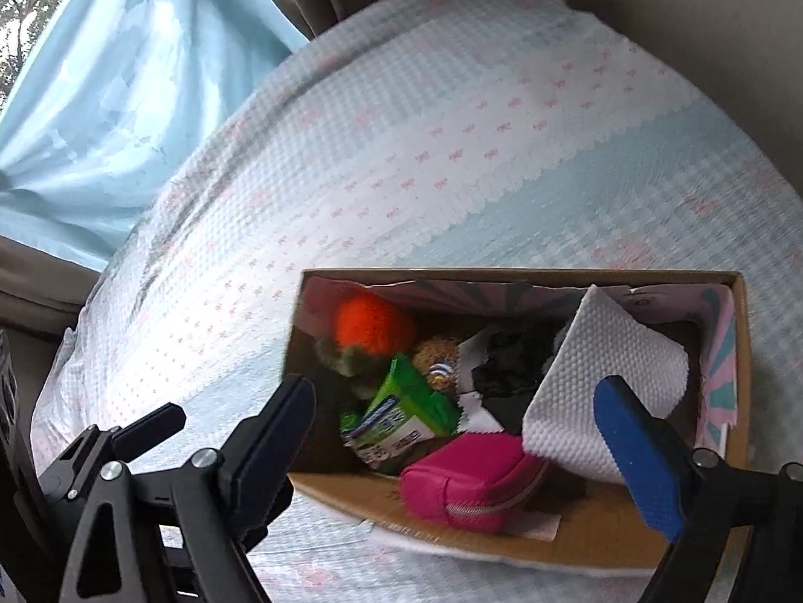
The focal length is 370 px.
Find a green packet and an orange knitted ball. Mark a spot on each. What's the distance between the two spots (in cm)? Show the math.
Green packet: at (408, 413), depth ≈ 25.7 cm
Orange knitted ball: at (371, 323), depth ≈ 27.7 cm
Difference across the image ≈ 7.0 cm
Depth difference = 27.7 - 25.7 = 2.0 cm
Straight-line distance = √(difference across the image² + depth difference²) = √(7.0² + 2.0²) = 7.3 cm
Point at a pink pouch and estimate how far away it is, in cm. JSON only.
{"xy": [478, 478], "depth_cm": 18.3}
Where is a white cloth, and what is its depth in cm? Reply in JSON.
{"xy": [606, 342], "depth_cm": 19.6}
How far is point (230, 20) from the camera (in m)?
0.614
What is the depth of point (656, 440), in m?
0.081
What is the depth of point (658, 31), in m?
0.434
